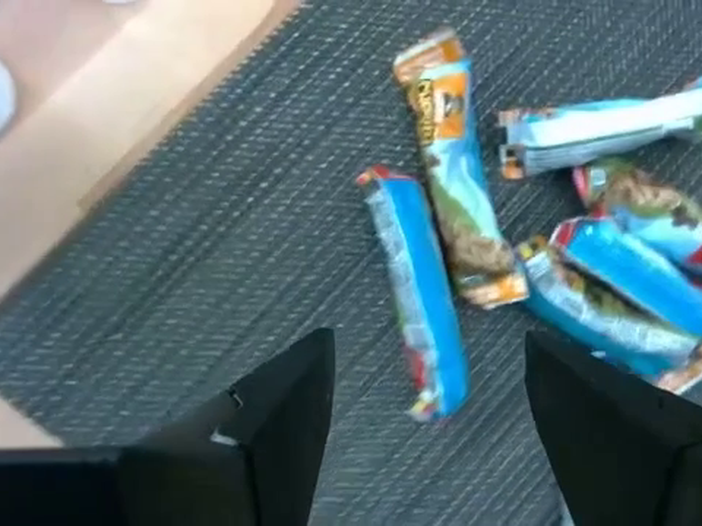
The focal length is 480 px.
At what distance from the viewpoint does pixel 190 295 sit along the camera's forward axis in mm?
246

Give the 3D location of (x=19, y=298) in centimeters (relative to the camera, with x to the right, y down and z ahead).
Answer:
(-16.1, 1.8, 24.1)

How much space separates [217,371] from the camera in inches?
9.73

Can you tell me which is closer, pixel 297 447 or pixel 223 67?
pixel 297 447

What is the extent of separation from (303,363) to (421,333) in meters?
0.14

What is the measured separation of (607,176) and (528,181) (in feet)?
0.13

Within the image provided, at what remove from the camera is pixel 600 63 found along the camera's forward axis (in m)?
0.26

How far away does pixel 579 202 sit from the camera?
0.847ft

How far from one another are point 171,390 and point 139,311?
0.141 feet

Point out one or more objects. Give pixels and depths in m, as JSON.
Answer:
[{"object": "blue bar", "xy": [420, 294], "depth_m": 0.223}]

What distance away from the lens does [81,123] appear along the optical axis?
0.793 ft

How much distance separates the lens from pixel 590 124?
23.0cm

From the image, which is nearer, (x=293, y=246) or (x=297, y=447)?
(x=297, y=447)

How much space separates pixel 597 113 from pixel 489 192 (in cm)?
6.6

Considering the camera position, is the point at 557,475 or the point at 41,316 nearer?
the point at 557,475

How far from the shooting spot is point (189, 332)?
24.6cm

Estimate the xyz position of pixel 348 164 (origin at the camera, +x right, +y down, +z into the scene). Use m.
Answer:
(-0.001, -0.052, 0.250)

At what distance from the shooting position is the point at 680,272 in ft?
0.82
